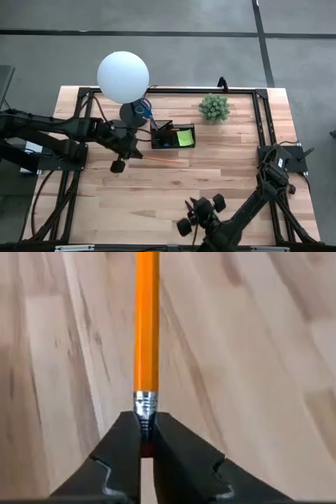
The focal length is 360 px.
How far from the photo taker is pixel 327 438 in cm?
31.6

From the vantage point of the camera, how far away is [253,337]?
0.347 metres

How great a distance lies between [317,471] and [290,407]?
55 millimetres

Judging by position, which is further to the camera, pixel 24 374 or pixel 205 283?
pixel 205 283

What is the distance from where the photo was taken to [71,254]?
0.351 meters

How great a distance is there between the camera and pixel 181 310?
0.345 metres

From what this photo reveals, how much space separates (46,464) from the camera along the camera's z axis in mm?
262

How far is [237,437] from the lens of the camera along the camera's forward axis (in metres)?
0.301

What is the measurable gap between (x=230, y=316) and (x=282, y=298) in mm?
62

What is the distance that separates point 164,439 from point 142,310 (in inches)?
1.83

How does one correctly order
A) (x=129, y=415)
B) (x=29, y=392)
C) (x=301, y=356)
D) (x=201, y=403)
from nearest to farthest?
1. (x=129, y=415)
2. (x=29, y=392)
3. (x=201, y=403)
4. (x=301, y=356)

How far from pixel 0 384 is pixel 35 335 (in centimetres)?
5.4

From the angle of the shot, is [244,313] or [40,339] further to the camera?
[244,313]

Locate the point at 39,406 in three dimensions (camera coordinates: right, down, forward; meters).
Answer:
(-0.104, 0.023, 0.279)

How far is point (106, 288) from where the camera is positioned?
341 mm

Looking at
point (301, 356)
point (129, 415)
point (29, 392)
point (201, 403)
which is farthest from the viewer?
point (301, 356)

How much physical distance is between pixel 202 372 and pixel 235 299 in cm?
9.2

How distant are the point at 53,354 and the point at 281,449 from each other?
0.206 metres

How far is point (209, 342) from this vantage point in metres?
0.335

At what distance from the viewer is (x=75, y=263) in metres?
0.347

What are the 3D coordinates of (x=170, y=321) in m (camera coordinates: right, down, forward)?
(0.001, -0.053, 0.338)

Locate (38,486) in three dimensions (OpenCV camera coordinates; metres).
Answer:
(-0.096, 0.080, 0.254)

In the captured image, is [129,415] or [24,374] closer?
[129,415]
